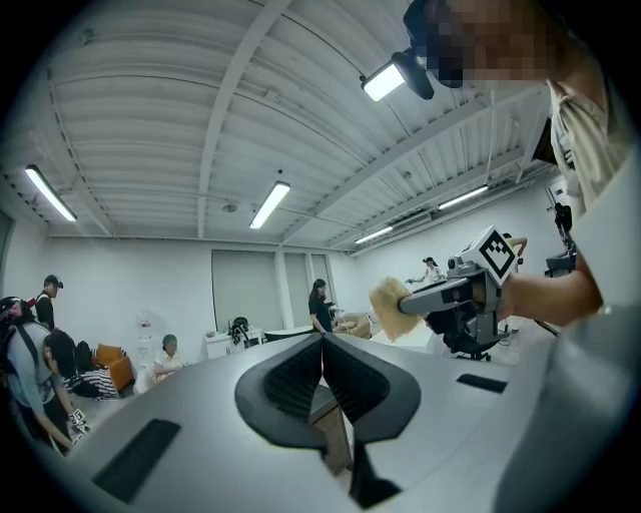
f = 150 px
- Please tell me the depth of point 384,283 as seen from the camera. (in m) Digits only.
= 0.215
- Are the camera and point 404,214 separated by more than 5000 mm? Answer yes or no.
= no
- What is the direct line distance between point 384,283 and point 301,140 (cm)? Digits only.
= 180.2
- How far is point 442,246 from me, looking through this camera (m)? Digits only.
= 3.456
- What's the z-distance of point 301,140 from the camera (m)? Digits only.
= 1.414
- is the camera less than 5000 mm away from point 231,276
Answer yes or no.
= yes
